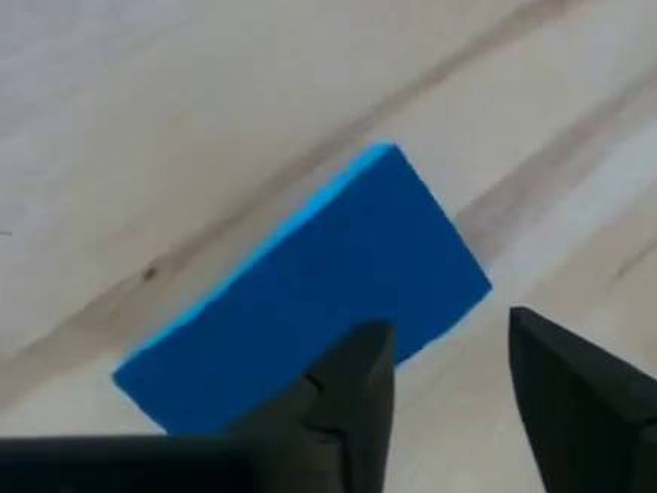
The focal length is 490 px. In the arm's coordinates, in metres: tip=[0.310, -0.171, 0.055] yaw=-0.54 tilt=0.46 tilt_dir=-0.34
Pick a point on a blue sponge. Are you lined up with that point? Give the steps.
Blue sponge: pixel (365, 260)
Where the gripper would land: (380, 276)
Error right in the image ~ -0.004 m
Error up in the image ~ 0.005 m
Image right, in the arm's axes = (cos(yaw), sin(yaw)) = (cos(-0.54), sin(-0.54)) = (0.858, -0.514)
Image up, in the arm's axes = (-sin(yaw), cos(yaw)) = (0.514, 0.858)
Move = error right * image right + error up * image up = -0.004 * (0.858, -0.514) + 0.005 * (0.514, 0.858) = (-0.001, 0.006) m
Goal = tip + move = (0.310, -0.171) + (-0.001, 0.006) = (0.309, -0.165) m
Distance to move = sqrt((-0.001)**2 + 0.006**2) = 0.006 m
Lined up (within 0.02 m)? 0.006 < 0.02, so yes
